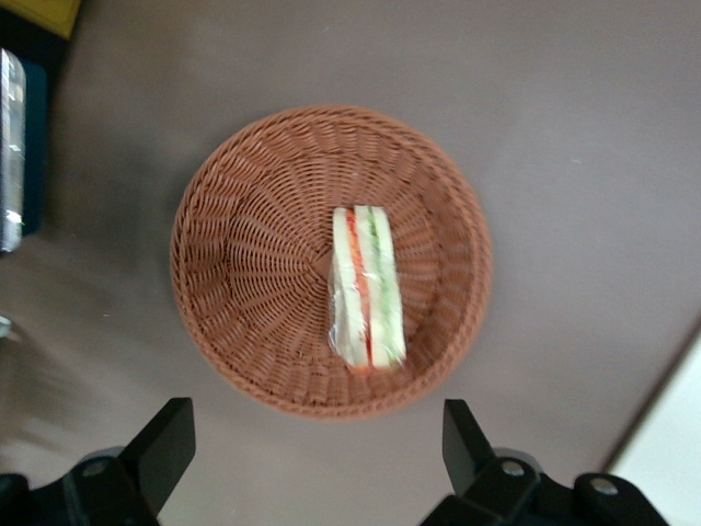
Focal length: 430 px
Question: When adding a border on one side to centre the round brown basket seen at x=245, y=274, which side is left without a border, right or left?
Answer: right

Question: Would the test x < width / 2 evaluate to true for the round brown basket seen at x=245, y=274?
Answer: yes

